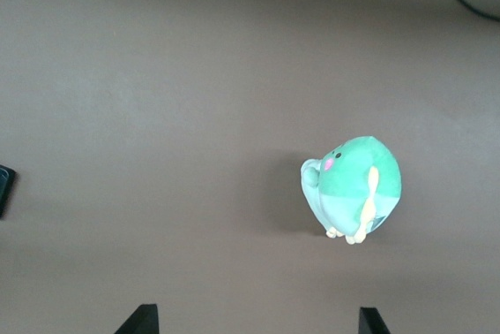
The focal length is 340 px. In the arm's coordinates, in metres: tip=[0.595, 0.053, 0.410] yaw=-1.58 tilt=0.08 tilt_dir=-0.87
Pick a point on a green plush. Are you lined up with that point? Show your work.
Green plush: at (351, 186)
Spot straight below the gripper: (261, 210)
Error right in the image ≈ 0.107 m
Error up in the image ≈ 0.047 m
Image right, in the arm's axes = (cos(yaw), sin(yaw)) = (cos(-1.58), sin(-1.58)) = (-0.009, -1.000)
Image up, in the arm's axes = (-sin(yaw), cos(yaw)) = (1.000, -0.009)
Move = error right · image right + error up · image up = 0.107 · (-0.009, -1.000) + 0.047 · (1.000, -0.009) = (0.046, -0.107) m
Goal = tip + move = (0.595, 0.053) + (0.046, -0.107) = (0.641, -0.054) m
Distance to move = √(0.046² + (-0.107)²) = 0.116 m
Lined up (within 0.02 m)? 0.116 ≥ 0.02, so no
